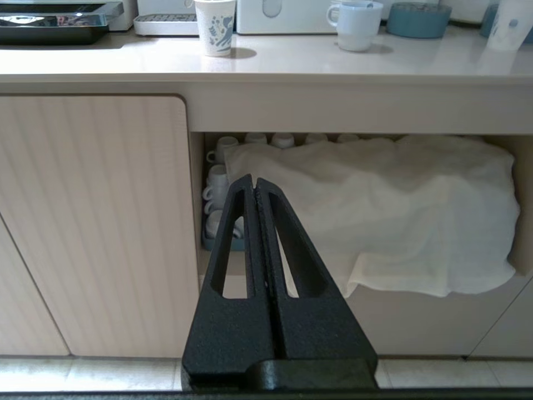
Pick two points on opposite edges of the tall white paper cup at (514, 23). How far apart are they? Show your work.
True size ≈ 6.3 cm
Endpoints: (495, 17), (530, 28)
Apparent size = √((530 - 495)² + (28 - 17)²) = 37 px
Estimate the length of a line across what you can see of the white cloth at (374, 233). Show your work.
True size ≈ 38.9 cm
Endpoints: (369, 139), (377, 289)
Apparent size = √((377 - 369)² + (289 - 139)²) = 150 px
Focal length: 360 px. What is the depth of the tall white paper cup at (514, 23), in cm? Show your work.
Distance = focal length × true size / apparent size = 360 × 6.3 / 37 = 61.3 cm
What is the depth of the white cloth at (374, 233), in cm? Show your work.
Distance = focal length × true size / apparent size = 360 × 38.9 / 150 = 93.4 cm
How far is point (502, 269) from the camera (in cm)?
87.2
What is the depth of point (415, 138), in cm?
97.4
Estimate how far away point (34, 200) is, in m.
0.735
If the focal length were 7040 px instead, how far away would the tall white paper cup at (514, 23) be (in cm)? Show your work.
Distance = focal length × true size / apparent size = 7040 × 6.3 / 37 = 1198.7 cm
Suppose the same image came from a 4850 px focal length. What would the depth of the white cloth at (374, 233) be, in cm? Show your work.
Distance = focal length × true size / apparent size = 4850 × 38.9 / 150 = 1257.8 cm
